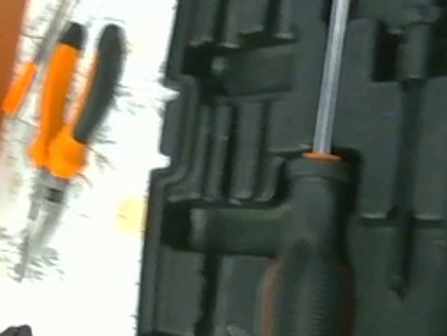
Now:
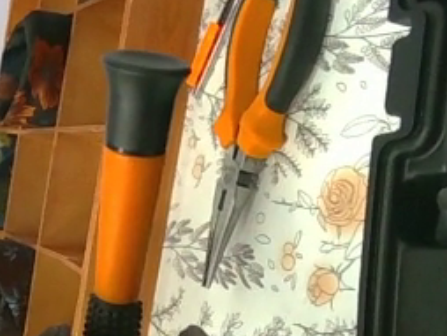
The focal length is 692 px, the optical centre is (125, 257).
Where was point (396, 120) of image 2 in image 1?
[166, 158]
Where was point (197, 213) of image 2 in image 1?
[13, 222]
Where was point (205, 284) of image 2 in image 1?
[19, 281]
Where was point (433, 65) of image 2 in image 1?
[189, 122]
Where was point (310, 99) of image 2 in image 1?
[105, 134]
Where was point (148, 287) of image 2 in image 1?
out of view
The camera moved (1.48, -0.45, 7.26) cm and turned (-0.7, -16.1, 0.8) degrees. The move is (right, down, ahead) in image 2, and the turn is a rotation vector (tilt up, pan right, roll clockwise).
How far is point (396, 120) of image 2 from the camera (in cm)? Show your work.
Match in image 1: (166, 158)
Lens distortion: small
With the camera's turn undone = (166, 158) rotated by (0.7, 16.1, -0.8) degrees = (369, 141)
Parallax in x = 369 - 396 = -27 px
Pixels from centre = 369 - 125 = 244 px
Depth = (focal length * move right - pixels from centre * move ahead) / parallax = (692 * 1.48 - 244 * 7.26) / (-27) = (1024.16 - 1771.44) / (-27) = -747.28 / (-27) = 27.7 cm
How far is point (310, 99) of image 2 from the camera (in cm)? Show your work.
Match in image 1: (105, 134)
Lens distortion: small
With the camera's turn undone = (105, 134) rotated by (0.7, 16.1, -0.8) degrees = (302, 120)
Parallax in y = 120 - 99 = 21 px
Pixels from centre = 120 - 257 = -137 px
Depth = (focal length * move down - pixels from centre * move ahead) / parallax = (692 * (-0.45) - (-137) * 7.26) / 21 = (-311.4 - (-994.62)) / 21 = 683.22 / 21 = 32.5 cm
